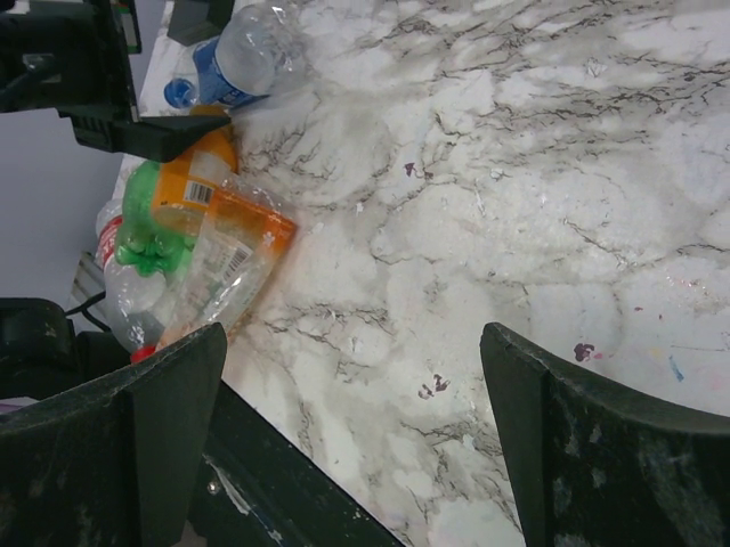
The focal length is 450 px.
fingertip approach offset of the orange bottle seen at column 188, row 181: 22.3 centimetres
required lateral move for the orange bottle seen at column 188, row 181: left
